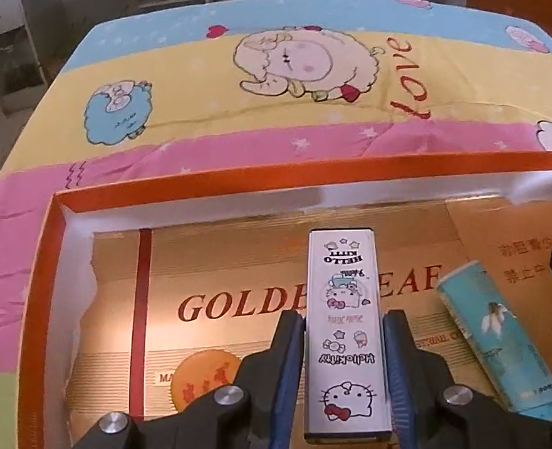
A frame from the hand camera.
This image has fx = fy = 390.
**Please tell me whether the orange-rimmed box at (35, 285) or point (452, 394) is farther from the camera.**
orange-rimmed box at (35, 285)

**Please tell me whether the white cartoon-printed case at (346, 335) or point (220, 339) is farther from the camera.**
point (220, 339)

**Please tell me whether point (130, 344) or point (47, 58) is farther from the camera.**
point (47, 58)

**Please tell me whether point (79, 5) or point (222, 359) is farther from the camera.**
point (79, 5)

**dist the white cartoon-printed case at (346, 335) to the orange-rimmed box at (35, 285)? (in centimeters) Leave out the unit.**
11.9

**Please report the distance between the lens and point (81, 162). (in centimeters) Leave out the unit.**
21.5

